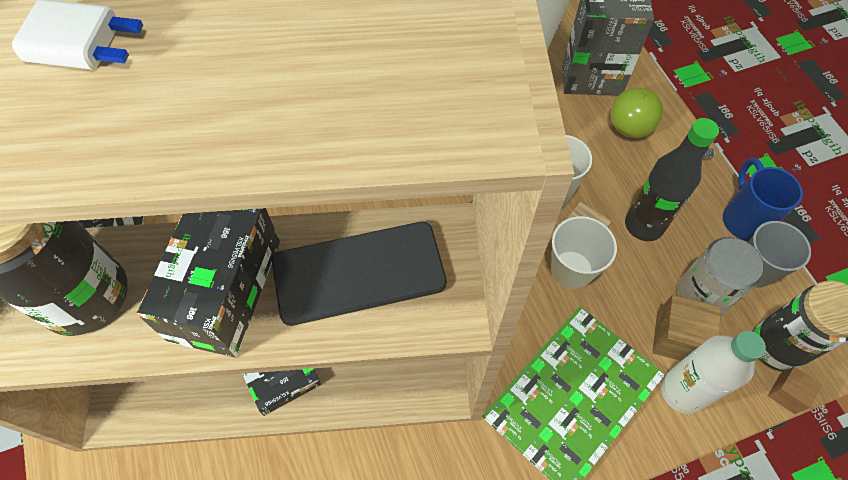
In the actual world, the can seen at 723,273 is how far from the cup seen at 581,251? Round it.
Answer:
The distance is about 19 cm.
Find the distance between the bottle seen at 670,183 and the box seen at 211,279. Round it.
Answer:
58 cm
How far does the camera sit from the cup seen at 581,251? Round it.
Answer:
Its depth is about 92 cm.
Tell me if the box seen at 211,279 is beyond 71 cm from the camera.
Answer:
No.
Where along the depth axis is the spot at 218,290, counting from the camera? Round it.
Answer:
It's 51 cm away.
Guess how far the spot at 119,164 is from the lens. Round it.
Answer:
31 cm or so.
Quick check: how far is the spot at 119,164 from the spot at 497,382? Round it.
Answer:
Straight line: 62 cm.
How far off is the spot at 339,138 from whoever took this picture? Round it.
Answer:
Somewhere near 32 cm.
